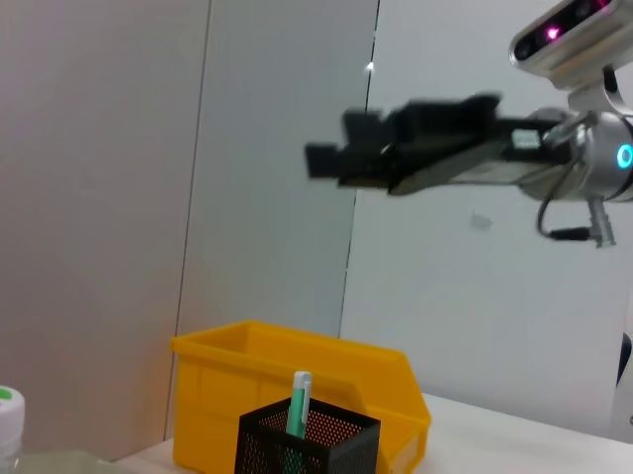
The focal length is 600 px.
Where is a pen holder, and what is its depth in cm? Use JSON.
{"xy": [339, 444], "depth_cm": 37.7}
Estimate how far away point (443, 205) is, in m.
0.91
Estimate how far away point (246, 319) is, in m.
0.73
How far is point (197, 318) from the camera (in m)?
0.64
